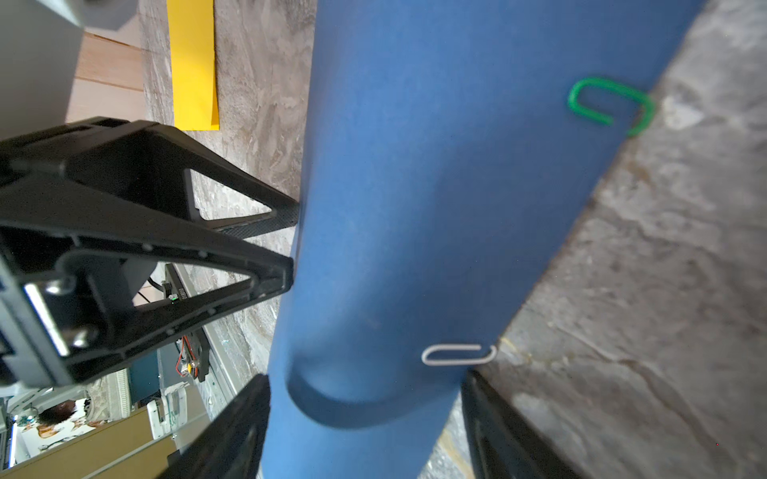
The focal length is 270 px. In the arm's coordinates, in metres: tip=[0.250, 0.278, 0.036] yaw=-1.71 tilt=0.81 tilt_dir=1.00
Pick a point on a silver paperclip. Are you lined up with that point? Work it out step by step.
Silver paperclip: at (459, 356)
Where the gripper would land, going straight down: (413, 355)
Error right in the picture ≈ 0.022 m
Error up in the picture ≈ 0.011 m
Picture right, in the arm's axes = (cos(yaw), sin(yaw)) = (cos(-1.71), sin(-1.71)) = (-0.139, -0.990)
Picture up, in the arm's axes = (-sin(yaw), cos(yaw)) = (0.990, -0.139)
Move = error right × picture right + error up × picture up = 0.022 × (-0.139, -0.990) + 0.011 × (0.990, -0.139) = (0.008, -0.023) m
Goal = tip + move = (0.250, 0.278) + (0.008, -0.023) = (0.258, 0.255) m
Length of the move = √(0.008² + (-0.023)²) = 0.024 m
Lined up (within 0.02 m)? 0.024 ≥ 0.02, so no
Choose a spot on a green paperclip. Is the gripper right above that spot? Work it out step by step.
Green paperclip: at (610, 103)
Where the gripper would land, going straight down: (413, 355)
Error right in the picture ≈ 0.054 m
Error up in the picture ≈ 0.083 m
Picture right, in the arm's axes = (cos(yaw), sin(yaw)) = (cos(-1.71), sin(-1.71)) = (-0.139, -0.990)
Picture up, in the arm's axes = (-sin(yaw), cos(yaw)) = (0.990, -0.139)
Move = error right × picture right + error up × picture up = 0.054 × (-0.139, -0.990) + 0.083 × (0.990, -0.139) = (0.075, -0.065) m
Goal = tip + move = (0.250, 0.278) + (0.075, -0.065) = (0.325, 0.213) m
Length of the move = √(0.075² + (-0.065)²) = 0.099 m
Lined up (within 0.02 m)? 0.099 ≥ 0.02, so no
